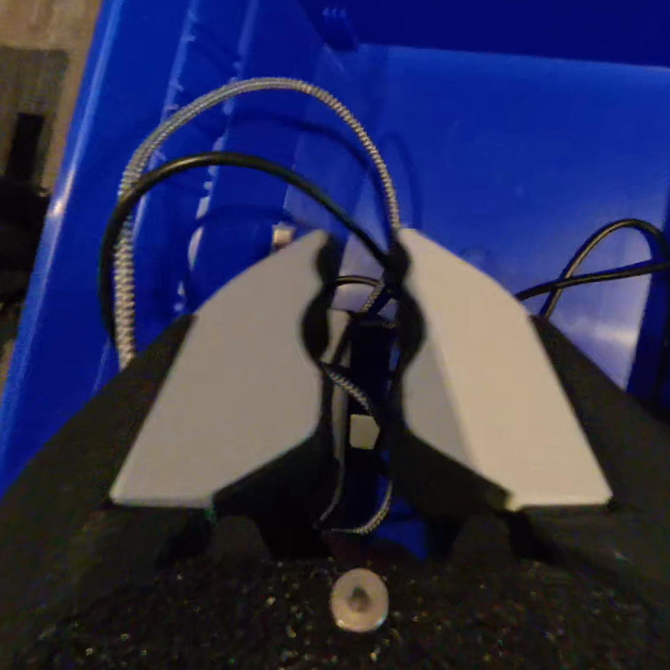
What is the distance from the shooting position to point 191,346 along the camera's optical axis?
9.1cm

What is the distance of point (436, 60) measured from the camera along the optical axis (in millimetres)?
192

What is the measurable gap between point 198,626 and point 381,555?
0.543ft

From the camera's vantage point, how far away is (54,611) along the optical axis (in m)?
0.058

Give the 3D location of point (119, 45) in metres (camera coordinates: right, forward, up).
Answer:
(-0.061, 0.132, 0.084)

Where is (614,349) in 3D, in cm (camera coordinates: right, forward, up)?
(10.6, 17.4, -0.4)

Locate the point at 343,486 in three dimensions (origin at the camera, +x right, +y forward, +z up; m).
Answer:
(0.005, 0.203, -0.059)

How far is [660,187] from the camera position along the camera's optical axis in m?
0.165

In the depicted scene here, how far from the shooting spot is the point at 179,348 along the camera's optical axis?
91 millimetres

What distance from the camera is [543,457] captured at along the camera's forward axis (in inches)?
2.77

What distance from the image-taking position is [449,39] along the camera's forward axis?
0.182m

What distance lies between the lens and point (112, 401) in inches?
3.19

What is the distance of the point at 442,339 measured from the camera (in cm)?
9.0
